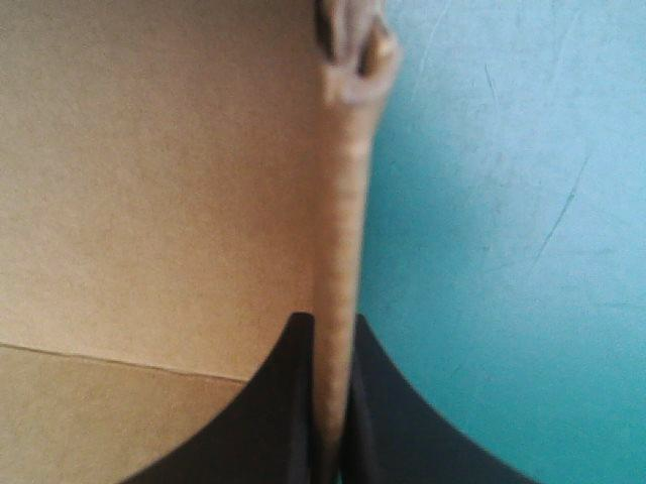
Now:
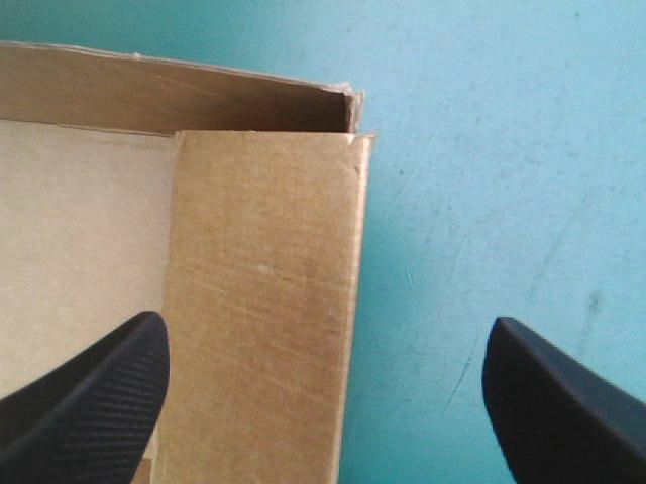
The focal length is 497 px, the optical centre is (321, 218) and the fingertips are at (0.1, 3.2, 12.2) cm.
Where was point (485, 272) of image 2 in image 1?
[604, 62]
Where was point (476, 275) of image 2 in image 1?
[591, 68]
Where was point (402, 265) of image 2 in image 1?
[479, 61]
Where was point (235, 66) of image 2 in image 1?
out of view
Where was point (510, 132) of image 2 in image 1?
out of view
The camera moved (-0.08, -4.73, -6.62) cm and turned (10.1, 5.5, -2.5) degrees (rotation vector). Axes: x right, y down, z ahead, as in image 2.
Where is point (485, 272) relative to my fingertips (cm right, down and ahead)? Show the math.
Match in image 1: (604, 62)
Lens distortion: small
Corrected for the turn = (604, 62) rotated by (-10.1, -5.5, 2.5) degrees = (539, 169)
Shift in y = 169 - 272 = -103 px
Pixels from centre = 169 - 218 = -49 px
Depth = (focal length * move down - pixels from centre * move ahead) / shift = (497 * (-4.73) - (-49) * (-6.62)) / (-103) = (-2350.81 - 324.38) / (-103) = -2675.19 / (-103) = 26.0 cm
Right of the camera = (x - centre x) * depth / focal length = (485 - 321) * 26.0 / 497 = 8.6 cm
Down from the camera = (y - centre y) * depth / focal length = (272 - 218) * 26.0 / 497 = 2.8 cm
From the fingertips = (right, down, depth) - fingertips = (8.6, 2.8, 26.0) - (0.1, 3.2, 12.2) = (8.5, -0.4, 13.8) cm
Between the fingers? no
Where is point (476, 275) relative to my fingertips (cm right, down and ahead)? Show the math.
Match in image 1: (591, 68)
Lens distortion: small
Corrected for the turn = (591, 68) rotated by (-10.1, -5.5, 2.5) degrees = (528, 174)
Shift in y = 174 - 275 = -101 px
Pixels from centre = 174 - 218 = -44 px
Depth = (focal length * move down - pixels from centre * move ahead) / shift = (497 * (-4.73) - (-44) * (-6.62)) / (-101) = (-2350.81 - 291.28) / (-101) = -2642.09 / (-101) = 26.2 cm
Right of the camera = (x - centre x) * depth / focal length = (476 - 321) * 26.2 / 497 = 8.2 cm
Down from the camera = (y - centre y) * depth / focal length = (275 - 218) * 26.2 / 497 = 3.0 cm
From the fingertips = (right, down, depth) - fingertips = (8.2, 3.0, 26.2) - (0.1, 3.2, 12.2) = (8.1, -0.2, 14.0) cm
Between the fingers? no
